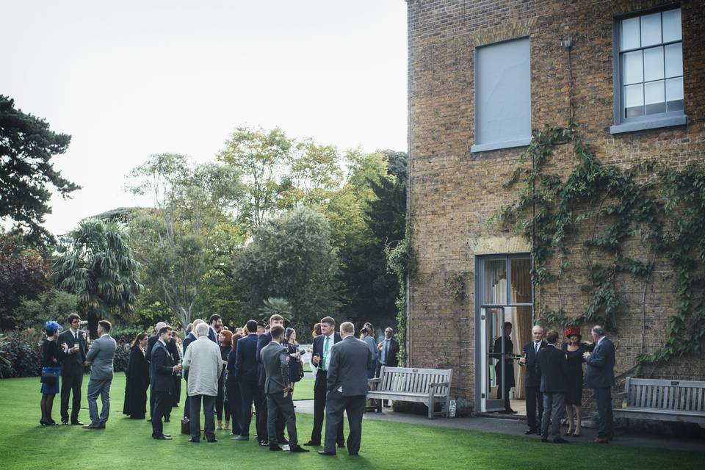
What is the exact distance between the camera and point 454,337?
53.4 ft

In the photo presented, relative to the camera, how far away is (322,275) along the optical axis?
4812 centimetres

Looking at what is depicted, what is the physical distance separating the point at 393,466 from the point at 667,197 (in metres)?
7.35

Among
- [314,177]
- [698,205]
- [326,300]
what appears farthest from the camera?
[314,177]

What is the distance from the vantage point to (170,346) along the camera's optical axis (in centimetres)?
1490

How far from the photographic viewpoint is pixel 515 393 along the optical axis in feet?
65.2

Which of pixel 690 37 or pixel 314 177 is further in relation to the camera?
pixel 314 177

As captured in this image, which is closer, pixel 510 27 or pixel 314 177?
pixel 510 27

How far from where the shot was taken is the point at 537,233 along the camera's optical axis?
15227 millimetres

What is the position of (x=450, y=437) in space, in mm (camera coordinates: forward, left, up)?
(13031, -1682, -3471)

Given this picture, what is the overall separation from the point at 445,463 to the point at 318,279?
125ft

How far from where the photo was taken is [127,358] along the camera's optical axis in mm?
32531

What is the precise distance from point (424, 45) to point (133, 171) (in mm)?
38575

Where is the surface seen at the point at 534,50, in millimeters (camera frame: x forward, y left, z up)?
(15547, -3736, 3781)

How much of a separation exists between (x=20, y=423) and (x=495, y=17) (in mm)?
12588

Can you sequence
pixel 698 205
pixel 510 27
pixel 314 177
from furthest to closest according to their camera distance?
pixel 314 177, pixel 510 27, pixel 698 205

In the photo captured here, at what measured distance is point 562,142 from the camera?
15.0 meters

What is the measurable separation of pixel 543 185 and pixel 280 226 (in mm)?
33436

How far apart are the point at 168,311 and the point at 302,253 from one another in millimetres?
13276

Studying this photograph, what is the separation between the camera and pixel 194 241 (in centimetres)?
4916

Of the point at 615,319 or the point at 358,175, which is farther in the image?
the point at 358,175

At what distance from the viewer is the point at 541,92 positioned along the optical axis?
1540 centimetres

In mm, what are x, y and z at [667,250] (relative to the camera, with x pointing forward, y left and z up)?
(13727, -5701, -272)
